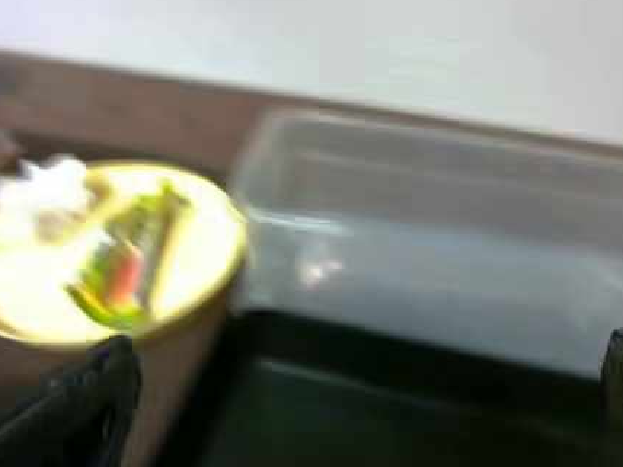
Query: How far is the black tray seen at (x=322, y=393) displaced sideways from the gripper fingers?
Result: Left by 24 mm
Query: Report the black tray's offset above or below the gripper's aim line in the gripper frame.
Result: Down by 148 mm
